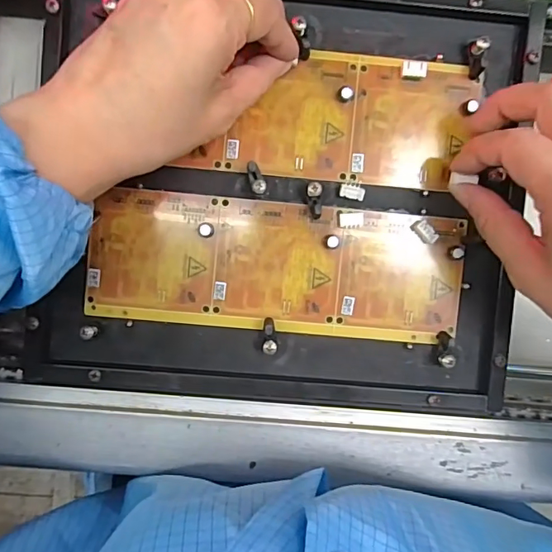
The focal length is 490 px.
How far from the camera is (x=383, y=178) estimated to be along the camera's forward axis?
0.915 ft

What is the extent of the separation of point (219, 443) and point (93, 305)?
106 millimetres

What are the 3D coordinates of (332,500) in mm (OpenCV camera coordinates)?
(23, 89, 197)

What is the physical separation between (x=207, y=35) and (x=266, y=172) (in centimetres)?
9.7

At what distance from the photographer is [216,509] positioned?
0.21m

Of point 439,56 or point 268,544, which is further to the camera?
point 439,56

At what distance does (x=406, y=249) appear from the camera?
283 millimetres

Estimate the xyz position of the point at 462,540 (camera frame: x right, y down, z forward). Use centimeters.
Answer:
(8.0, 11.4, 21.2)

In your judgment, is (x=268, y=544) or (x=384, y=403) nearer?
(x=268, y=544)

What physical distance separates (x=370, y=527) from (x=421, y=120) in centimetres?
20.9

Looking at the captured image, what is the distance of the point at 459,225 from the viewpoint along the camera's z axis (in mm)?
281

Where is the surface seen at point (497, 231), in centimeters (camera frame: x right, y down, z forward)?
(10.9, -2.2, 24.0)

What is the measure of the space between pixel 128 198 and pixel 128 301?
5.8cm

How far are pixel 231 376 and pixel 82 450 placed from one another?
94 millimetres

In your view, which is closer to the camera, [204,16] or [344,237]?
[204,16]

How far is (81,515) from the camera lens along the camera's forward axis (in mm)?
280

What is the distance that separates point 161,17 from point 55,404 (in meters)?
0.21

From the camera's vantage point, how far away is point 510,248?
23.5 cm

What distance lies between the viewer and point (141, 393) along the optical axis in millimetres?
283

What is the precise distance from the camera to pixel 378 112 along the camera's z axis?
10.84 inches

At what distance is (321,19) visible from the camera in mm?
270
